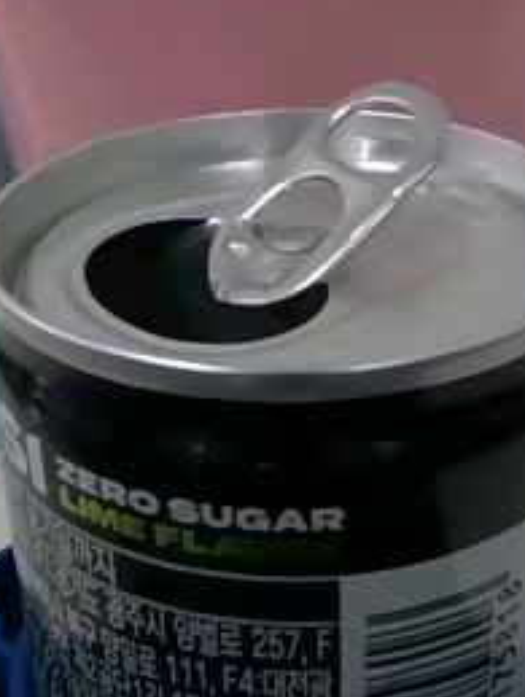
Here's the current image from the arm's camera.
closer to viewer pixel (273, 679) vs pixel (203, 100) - pixel (273, 679)
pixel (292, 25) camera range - 19.8 cm
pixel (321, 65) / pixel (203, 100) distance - 2.5 cm
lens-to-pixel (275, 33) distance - 19.9 cm
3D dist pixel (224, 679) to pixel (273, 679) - 0.4 cm
